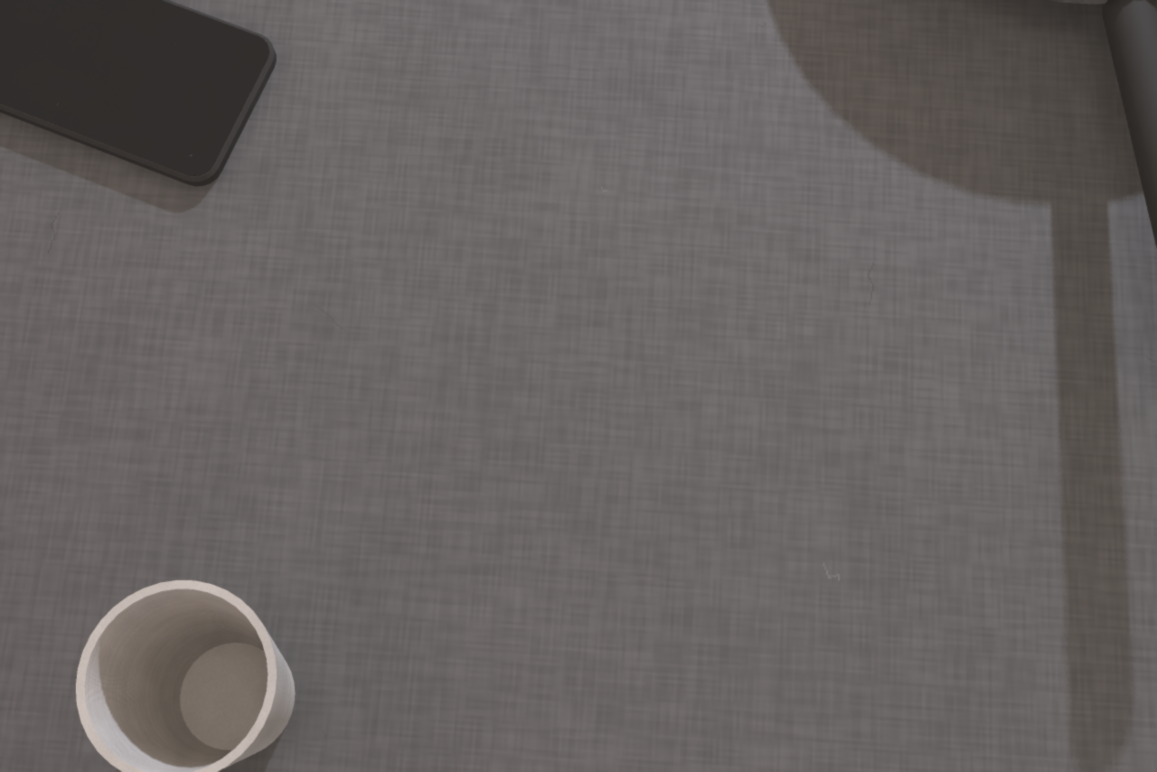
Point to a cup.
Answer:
[182,681]

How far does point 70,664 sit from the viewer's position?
0.586 meters

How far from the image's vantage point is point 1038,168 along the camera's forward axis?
0.644 m

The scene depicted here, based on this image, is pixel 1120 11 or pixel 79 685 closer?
pixel 79 685

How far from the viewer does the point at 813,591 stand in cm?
59.4

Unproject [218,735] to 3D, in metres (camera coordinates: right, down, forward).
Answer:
(-0.142, 0.137, 0.574)

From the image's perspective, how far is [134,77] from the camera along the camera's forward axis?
0.646 meters

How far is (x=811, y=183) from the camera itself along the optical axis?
0.642 m

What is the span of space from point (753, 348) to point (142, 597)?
269 mm

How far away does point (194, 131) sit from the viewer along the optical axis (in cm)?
63.9

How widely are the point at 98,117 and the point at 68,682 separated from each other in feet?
0.797

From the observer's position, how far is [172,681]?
1.868 feet

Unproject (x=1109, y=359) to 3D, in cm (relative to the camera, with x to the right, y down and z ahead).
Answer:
(22.6, -1.1, 62.1)

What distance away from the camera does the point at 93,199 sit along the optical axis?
2.098ft

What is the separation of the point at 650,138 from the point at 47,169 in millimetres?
266

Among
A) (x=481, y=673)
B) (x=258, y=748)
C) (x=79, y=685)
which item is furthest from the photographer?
(x=481, y=673)

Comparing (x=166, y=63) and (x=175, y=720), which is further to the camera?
(x=166, y=63)

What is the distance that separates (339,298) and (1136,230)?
348 millimetres
